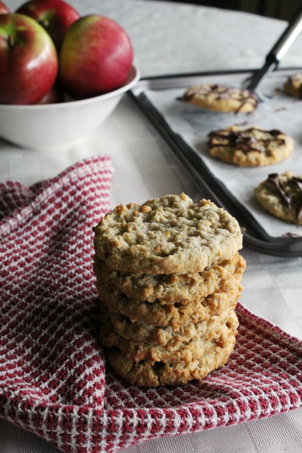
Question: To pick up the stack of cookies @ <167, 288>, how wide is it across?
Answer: 78 millimetres

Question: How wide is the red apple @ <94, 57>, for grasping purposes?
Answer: 68 millimetres

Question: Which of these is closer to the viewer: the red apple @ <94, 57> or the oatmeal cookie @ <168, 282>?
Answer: the oatmeal cookie

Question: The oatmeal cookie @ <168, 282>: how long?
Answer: 78 millimetres

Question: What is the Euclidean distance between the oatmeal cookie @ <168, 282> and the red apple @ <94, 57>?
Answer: 266 millimetres

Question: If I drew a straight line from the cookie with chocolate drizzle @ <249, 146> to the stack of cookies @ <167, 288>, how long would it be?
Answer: 254 millimetres

